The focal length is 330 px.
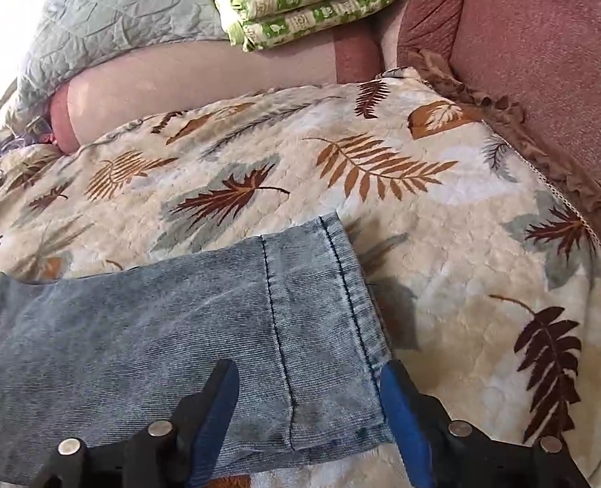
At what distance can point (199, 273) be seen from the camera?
243 mm

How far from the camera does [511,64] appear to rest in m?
0.408

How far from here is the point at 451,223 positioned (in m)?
0.276

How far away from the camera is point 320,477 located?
0.145 m

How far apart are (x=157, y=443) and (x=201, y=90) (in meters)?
0.687

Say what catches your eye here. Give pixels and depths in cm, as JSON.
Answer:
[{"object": "cream leaf-printed quilted bedspread", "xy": [459, 246], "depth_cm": 25.2}]

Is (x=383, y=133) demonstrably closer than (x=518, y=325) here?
No

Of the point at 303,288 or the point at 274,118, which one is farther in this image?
the point at 274,118

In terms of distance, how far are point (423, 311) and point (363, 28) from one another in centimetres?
64.1

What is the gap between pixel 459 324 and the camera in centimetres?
19.8

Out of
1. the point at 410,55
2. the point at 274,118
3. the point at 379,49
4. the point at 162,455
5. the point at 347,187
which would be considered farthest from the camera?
the point at 379,49

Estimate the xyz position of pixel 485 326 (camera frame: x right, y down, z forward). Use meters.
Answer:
(0.128, 0.054, 0.192)

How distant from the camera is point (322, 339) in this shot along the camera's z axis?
19.2cm

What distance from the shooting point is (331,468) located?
14.8 cm

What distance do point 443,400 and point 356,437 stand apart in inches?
2.38

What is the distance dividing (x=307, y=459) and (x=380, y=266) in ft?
0.497

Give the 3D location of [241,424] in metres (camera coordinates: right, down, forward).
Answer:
(-0.034, 0.100, 0.159)

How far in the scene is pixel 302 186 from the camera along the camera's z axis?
340 mm
